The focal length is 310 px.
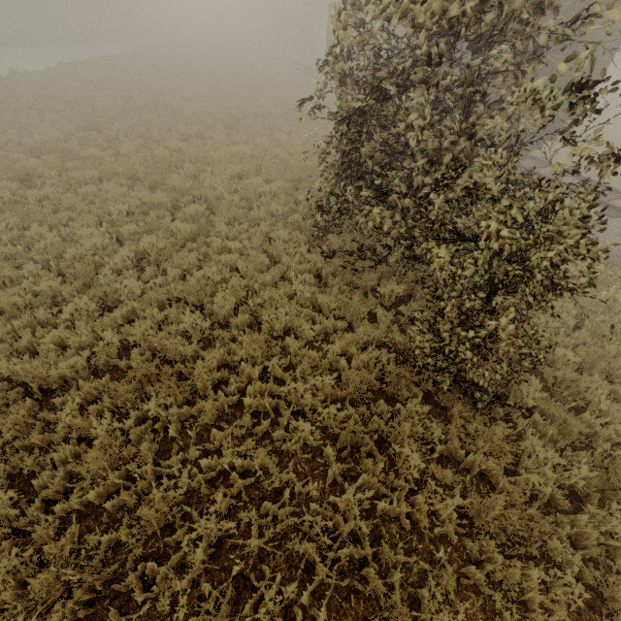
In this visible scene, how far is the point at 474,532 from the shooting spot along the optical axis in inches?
159

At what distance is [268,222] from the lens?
8672mm

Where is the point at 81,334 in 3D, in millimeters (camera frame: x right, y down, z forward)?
(-4385, 454, 5934)

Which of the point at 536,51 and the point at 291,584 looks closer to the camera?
the point at 291,584

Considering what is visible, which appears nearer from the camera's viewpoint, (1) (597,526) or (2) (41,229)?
(1) (597,526)

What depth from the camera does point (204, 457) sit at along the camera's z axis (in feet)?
15.3

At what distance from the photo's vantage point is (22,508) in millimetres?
3867

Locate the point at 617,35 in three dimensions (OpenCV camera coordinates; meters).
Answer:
(10.55, -9.45, 10.66)

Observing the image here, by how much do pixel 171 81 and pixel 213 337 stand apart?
27.6m

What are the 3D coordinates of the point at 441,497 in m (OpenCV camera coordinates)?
(1.88, 2.66, 4.43)

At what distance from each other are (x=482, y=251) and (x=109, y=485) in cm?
552

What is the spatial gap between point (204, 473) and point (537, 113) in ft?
18.8

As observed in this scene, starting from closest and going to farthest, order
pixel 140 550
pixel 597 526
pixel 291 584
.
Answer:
1. pixel 291 584
2. pixel 140 550
3. pixel 597 526

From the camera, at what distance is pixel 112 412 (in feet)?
16.4

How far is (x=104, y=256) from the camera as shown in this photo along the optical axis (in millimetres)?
7734

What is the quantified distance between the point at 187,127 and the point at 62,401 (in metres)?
15.7

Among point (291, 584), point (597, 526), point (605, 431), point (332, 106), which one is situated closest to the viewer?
point (291, 584)

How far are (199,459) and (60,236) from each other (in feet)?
25.6

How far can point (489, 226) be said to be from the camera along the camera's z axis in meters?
2.70

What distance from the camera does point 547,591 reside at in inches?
148

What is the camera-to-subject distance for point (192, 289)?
21.7 ft

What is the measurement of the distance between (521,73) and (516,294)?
3.39 metres

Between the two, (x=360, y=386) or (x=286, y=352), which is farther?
(x=286, y=352)
